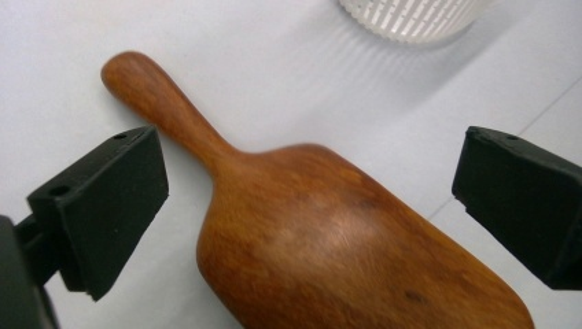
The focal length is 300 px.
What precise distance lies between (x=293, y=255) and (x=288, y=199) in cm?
2.2

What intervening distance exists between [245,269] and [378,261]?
0.166 feet

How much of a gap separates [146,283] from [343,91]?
15.4 cm

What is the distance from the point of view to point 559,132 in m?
0.198

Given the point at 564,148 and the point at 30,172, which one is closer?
the point at 30,172

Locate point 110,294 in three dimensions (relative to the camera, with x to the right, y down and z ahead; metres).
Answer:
(-0.085, 0.062, 0.139)

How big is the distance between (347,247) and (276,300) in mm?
33

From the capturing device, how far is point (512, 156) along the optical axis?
0.071 meters

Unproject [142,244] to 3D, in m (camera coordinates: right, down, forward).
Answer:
(-0.074, 0.041, 0.148)

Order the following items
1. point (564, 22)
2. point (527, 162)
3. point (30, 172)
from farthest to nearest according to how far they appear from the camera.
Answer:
point (564, 22), point (30, 172), point (527, 162)

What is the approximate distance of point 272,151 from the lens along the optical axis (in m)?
0.139

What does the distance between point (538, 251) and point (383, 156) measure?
11.4 cm

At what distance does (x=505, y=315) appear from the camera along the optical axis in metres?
0.105

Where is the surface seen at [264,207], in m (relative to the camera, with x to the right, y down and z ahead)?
(-0.010, 0.018, 0.121)

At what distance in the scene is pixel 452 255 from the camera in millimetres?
116

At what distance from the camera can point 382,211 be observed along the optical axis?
0.402ft

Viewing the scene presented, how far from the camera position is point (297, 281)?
10.9 centimetres

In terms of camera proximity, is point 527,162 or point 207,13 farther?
point 207,13

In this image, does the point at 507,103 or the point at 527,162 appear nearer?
the point at 527,162

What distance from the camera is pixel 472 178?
8.4 cm

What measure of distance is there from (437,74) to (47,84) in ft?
0.798

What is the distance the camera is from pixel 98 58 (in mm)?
178

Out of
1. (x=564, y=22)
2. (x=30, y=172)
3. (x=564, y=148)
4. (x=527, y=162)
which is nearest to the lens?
(x=527, y=162)
